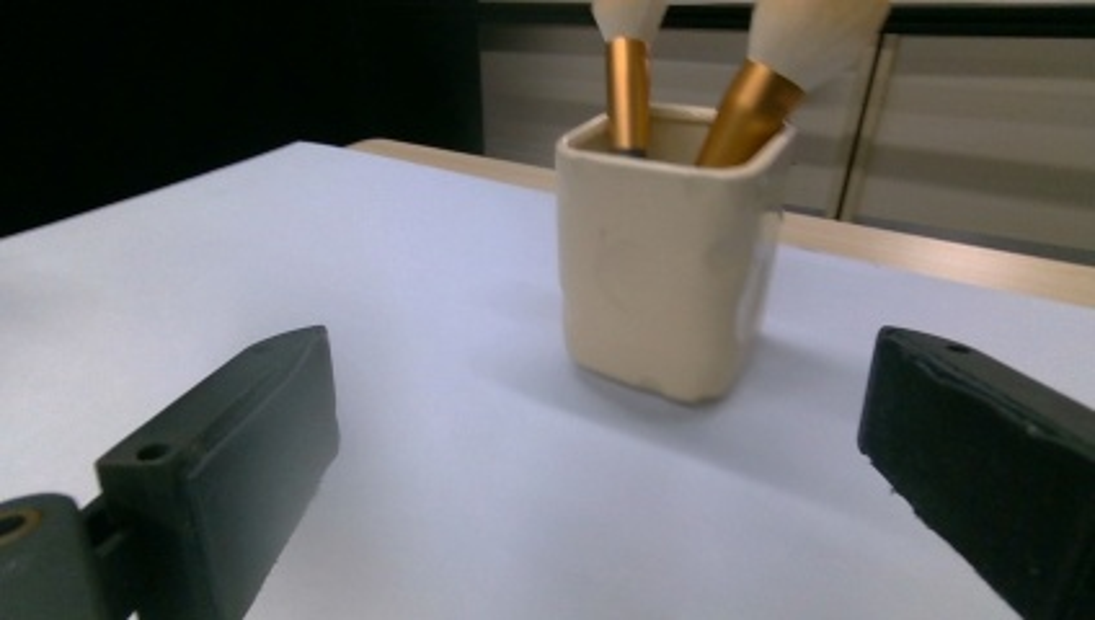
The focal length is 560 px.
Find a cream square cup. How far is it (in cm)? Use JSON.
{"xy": [667, 223], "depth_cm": 20.0}
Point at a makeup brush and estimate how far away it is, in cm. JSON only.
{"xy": [812, 34], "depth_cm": 19.8}
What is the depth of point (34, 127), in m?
0.854
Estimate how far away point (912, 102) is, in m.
1.184
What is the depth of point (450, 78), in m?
1.341
